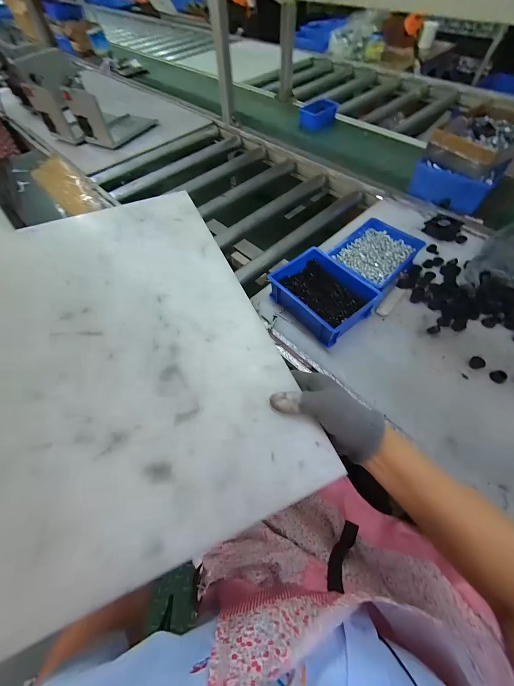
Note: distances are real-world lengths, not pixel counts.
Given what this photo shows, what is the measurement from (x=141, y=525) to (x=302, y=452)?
0.16 metres

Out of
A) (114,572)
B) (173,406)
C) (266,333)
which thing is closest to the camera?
(114,572)

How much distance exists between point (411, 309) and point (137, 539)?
2.001ft

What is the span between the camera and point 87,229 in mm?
482

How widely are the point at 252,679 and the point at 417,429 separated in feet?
1.32

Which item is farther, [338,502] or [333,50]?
[333,50]

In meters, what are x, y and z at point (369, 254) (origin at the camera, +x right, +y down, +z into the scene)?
(0.262, -0.206, 0.614)

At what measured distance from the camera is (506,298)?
523 mm

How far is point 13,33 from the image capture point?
5.124 feet

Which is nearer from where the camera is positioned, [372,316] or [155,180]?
[372,316]

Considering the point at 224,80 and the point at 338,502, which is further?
the point at 224,80

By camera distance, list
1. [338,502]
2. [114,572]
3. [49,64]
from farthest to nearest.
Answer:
1. [49,64]
2. [338,502]
3. [114,572]

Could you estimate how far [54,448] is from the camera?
0.27m

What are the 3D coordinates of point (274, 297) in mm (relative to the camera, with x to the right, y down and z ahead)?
(40, -103, 600)

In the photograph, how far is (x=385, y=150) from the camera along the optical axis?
0.90 m

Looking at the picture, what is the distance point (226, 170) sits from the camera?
962mm

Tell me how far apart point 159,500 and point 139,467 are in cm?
3.8

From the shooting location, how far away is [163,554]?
230mm

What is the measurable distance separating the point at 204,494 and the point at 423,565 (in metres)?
0.44

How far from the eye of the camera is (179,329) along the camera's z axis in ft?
1.16

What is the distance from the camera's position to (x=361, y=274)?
1.879 feet

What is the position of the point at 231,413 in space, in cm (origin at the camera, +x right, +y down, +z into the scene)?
(-2.8, 7.9, 29.4)

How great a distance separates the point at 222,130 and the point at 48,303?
1165 mm
